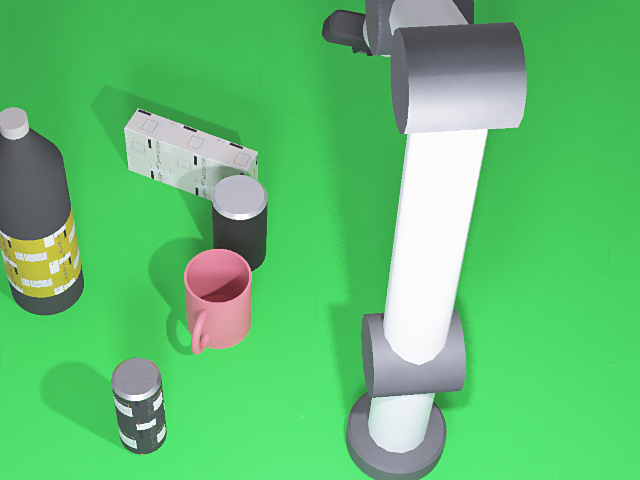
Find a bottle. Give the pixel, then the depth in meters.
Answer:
[36, 220], 1.463 meters

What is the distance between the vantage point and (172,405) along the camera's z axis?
1.553m

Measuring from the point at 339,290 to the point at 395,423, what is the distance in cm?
26.2

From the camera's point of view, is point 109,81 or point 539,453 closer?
point 539,453

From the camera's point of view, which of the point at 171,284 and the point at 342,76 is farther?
the point at 342,76

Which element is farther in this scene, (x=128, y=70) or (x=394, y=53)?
(x=128, y=70)

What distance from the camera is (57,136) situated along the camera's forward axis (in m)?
1.777

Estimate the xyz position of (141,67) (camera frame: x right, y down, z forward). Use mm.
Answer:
(-246, -238, 1855)

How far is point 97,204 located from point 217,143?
0.585 ft

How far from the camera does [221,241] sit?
1615 mm

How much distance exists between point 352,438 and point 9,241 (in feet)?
1.448

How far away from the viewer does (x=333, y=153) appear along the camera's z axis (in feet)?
5.848

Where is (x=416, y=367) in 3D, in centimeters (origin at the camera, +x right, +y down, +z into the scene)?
(9.6, 12.7, 134.0)

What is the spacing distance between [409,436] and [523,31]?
720 mm

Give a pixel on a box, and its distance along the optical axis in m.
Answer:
(184, 154), 1.672 m

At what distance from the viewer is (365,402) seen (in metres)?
1.528

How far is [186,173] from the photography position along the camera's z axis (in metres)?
1.702

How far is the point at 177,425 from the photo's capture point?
1.539 m

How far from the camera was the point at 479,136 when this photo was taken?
1.101 metres
